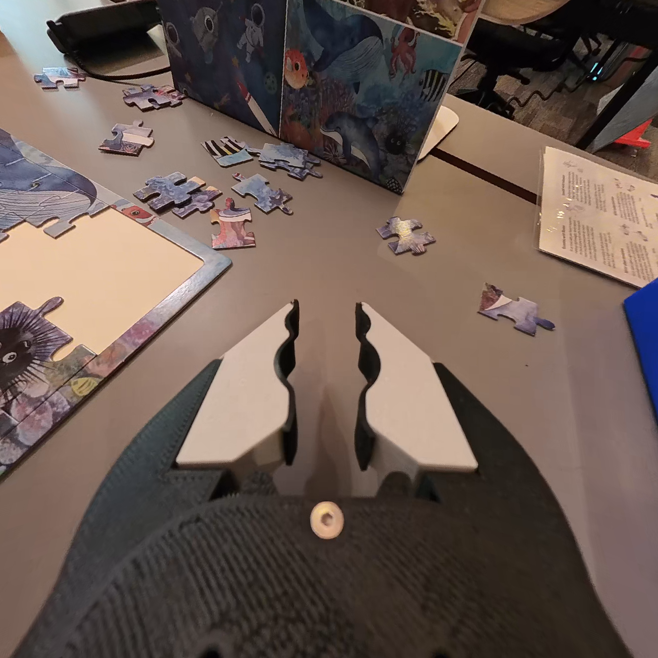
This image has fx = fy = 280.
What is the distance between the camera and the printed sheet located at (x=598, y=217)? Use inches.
12 in.

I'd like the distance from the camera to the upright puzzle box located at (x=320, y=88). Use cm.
26 cm.

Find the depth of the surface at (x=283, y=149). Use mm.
297 mm.

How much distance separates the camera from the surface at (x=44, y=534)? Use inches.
5 in.

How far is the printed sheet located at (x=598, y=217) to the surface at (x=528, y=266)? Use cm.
14 cm.

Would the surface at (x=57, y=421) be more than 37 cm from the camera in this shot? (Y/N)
N.

